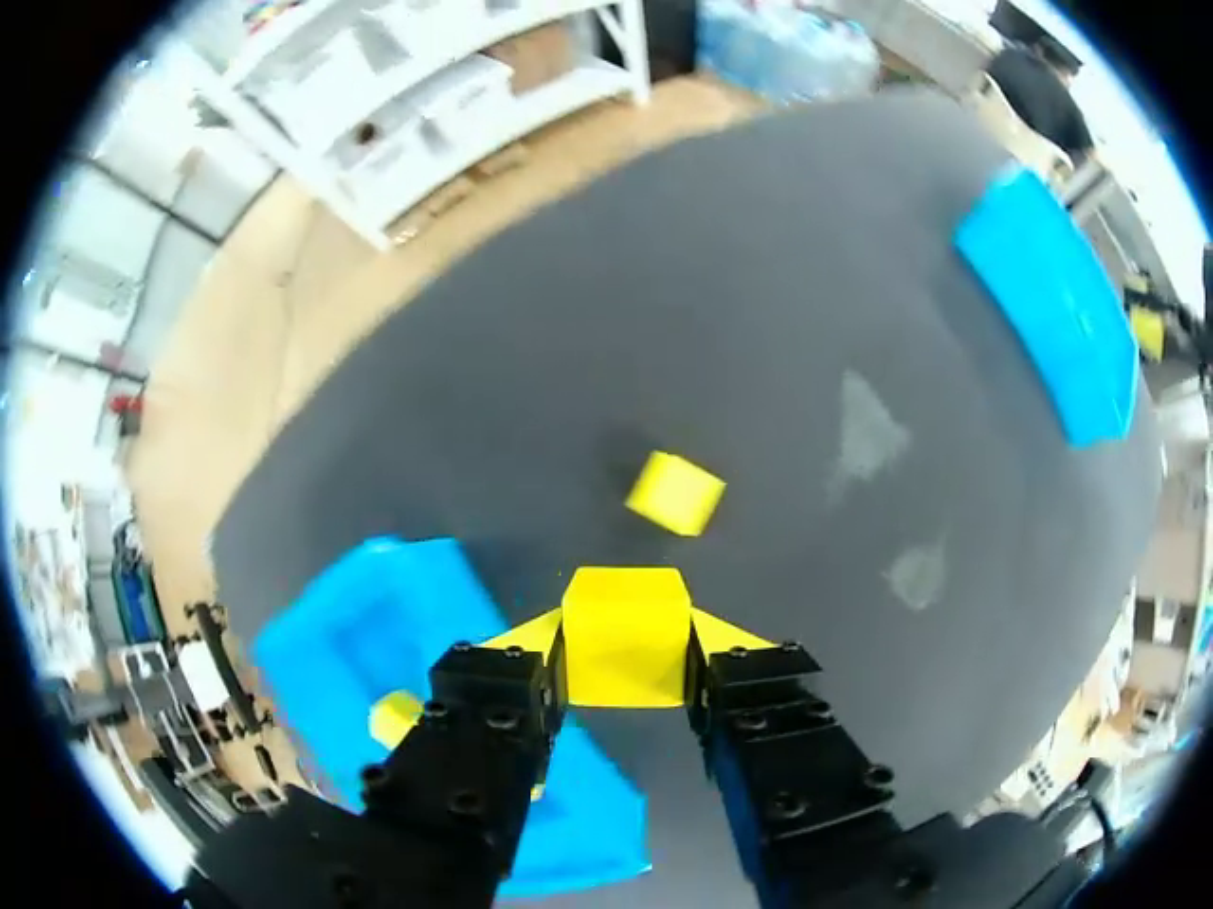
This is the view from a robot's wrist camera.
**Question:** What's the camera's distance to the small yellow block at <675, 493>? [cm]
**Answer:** ~18.8 centimetres.

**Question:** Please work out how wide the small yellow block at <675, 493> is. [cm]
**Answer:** ~3.8 centimetres.

